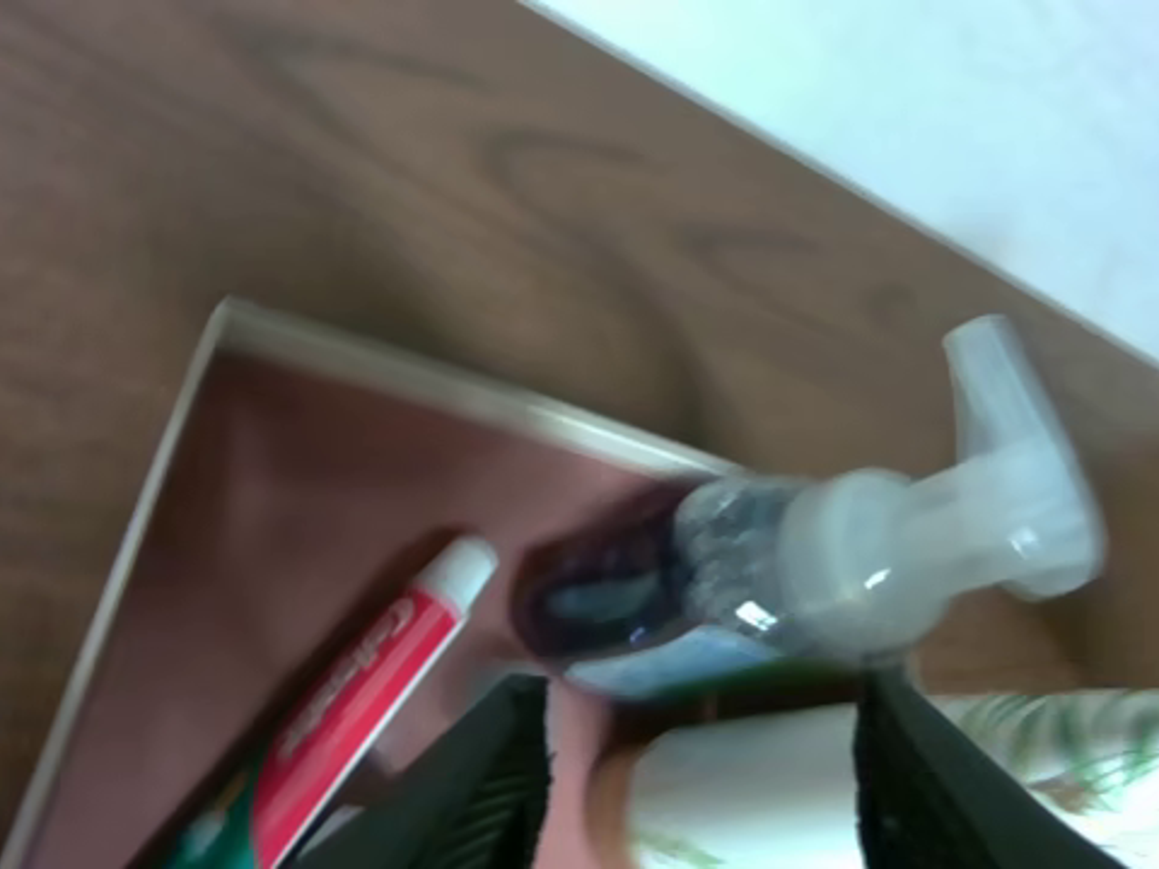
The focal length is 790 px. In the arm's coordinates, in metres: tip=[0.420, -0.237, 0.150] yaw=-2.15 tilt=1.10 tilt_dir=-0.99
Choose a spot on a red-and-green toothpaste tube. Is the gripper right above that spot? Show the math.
Red-and-green toothpaste tube: pixel (240, 836)
Going straight down, the gripper lands at: (336, 784)
Error right in the image ≈ -0.018 m
Error up in the image ≈ -0.011 m
Image right, in the arm's axes = (cos(yaw), sin(yaw)) = (cos(-2.15), sin(-2.15)) = (-0.547, -0.837)
Image up, in the arm's axes = (-sin(yaw), cos(yaw)) = (0.837, -0.547)
Move = error right × image right + error up × image up = -0.018 × (-0.547, -0.837) + (-0.011) × (0.837, -0.547) = (0.001, 0.021) m
Goal = tip + move = (0.420, -0.237) + (0.001, 0.021) = (0.421, -0.216) m
Length of the move = √(0.001² + 0.021²) = 0.021 m
Lined up (within 0.02 m)? 0.021 ≥ 0.02, so no
